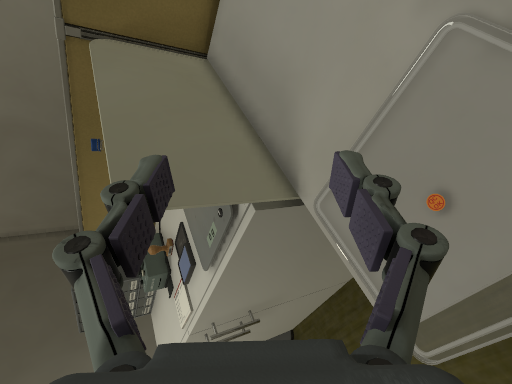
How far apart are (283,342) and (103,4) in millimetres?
726

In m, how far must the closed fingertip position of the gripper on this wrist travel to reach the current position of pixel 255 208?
0.31

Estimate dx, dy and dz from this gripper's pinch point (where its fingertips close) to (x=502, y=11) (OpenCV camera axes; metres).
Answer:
(0.192, -0.133, 0.069)

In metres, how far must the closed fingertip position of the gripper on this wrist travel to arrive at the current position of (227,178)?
0.26

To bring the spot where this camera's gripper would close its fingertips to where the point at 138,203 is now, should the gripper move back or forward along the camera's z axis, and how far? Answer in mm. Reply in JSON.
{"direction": "back", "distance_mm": 32}

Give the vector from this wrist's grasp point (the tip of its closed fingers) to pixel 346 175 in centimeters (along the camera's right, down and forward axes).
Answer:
(4.4, -0.1, -1.4)

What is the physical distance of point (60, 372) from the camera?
4.638ft

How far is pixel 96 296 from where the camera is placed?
2.91 inches

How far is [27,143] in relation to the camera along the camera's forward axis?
140.5cm

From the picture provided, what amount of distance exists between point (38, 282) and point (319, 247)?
182.2cm

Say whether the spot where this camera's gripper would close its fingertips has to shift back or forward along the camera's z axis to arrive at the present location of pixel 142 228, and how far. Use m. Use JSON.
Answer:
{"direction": "back", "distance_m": 0.031}

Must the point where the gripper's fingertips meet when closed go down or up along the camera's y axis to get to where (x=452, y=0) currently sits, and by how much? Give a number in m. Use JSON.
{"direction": "up", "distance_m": 0.160}

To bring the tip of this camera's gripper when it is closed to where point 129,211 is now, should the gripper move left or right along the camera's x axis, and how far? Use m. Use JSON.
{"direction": "left", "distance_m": 0.046}

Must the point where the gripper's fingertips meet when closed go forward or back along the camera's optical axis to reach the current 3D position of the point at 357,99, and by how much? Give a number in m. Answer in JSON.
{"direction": "forward", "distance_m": 0.183}

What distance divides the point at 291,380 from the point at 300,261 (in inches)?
27.96

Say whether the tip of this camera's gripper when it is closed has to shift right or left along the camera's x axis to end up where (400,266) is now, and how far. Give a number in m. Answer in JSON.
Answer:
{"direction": "right", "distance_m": 0.045}

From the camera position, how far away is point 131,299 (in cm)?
115.1

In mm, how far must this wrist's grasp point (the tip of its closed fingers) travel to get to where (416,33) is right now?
248

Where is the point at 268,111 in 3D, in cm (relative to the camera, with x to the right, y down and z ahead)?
(2.2, -14.2, 48.0)

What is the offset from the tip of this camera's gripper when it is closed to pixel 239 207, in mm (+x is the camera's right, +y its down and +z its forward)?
(-27, 34, 347)
